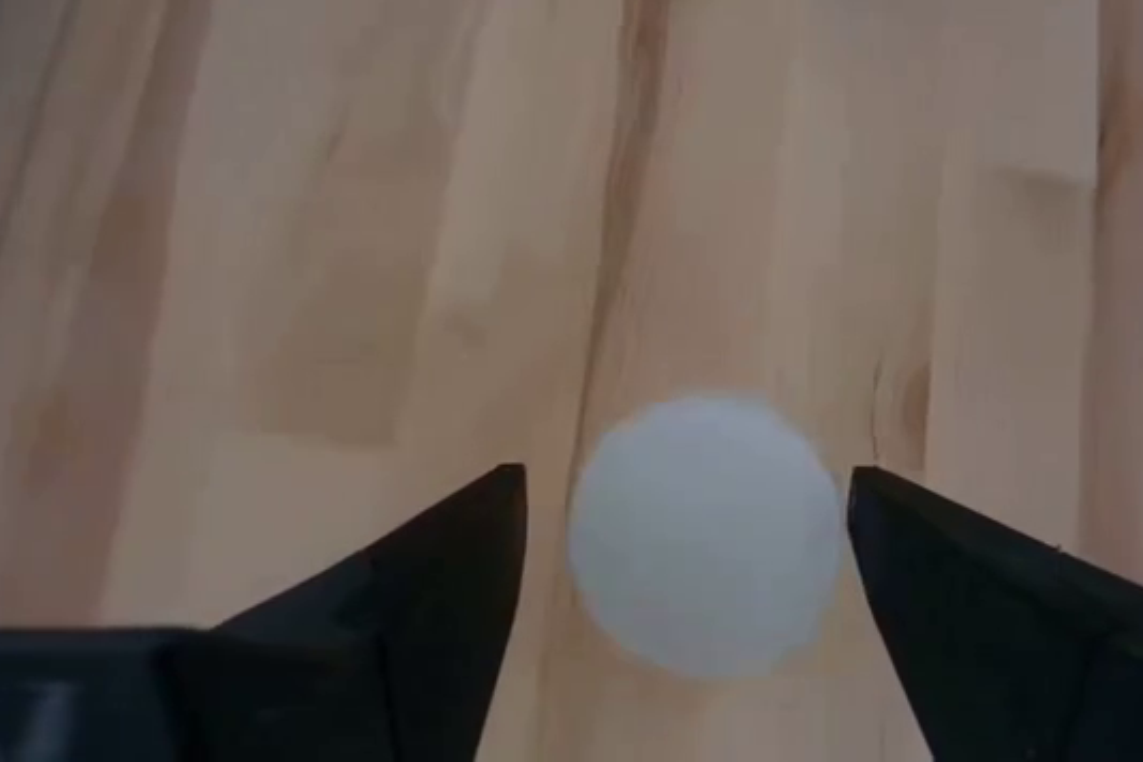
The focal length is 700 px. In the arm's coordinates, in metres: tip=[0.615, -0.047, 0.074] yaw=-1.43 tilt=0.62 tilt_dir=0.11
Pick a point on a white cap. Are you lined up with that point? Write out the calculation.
White cap: pixel (703, 534)
Going straight down, the gripper lands at: (702, 504)
Error right in the picture ≈ -0.001 m
Error up in the picture ≈ -0.006 m
Picture right, in the arm's axes = (cos(yaw), sin(yaw)) = (cos(-1.43), sin(-1.43)) = (0.140, -0.990)
Picture up, in the arm's axes = (-sin(yaw), cos(yaw)) = (0.990, 0.140)
Move = error right × picture right + error up × picture up = -0.001 × (0.140, -0.990) + (-0.006) × (0.990, 0.140) = (-0.006, 0.000) m
New position = tip + move = (0.615, -0.047) + (-0.006, 0.000) = (0.609, -0.047) m
Length of the move = √((-0.006)² + 0.000²) = 0.006 m
Lined up (within 0.02 m)? 0.006 < 0.02, so yes
